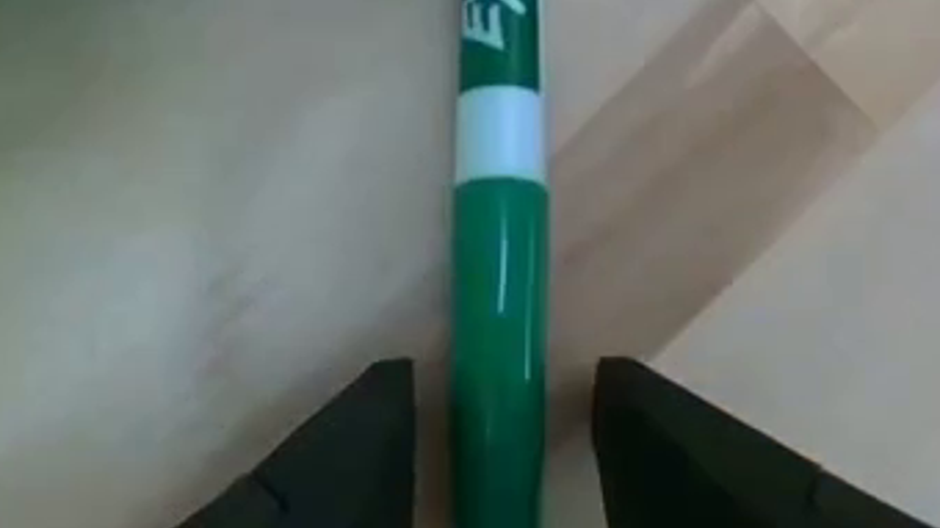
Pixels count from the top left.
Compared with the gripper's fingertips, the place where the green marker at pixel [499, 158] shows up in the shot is higher.
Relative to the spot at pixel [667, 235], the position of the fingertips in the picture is lower.
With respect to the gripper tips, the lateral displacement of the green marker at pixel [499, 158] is 0.2 centimeters to the left.
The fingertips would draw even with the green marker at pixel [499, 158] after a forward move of 0.6 centimeters.
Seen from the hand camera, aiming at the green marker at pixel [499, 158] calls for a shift up.
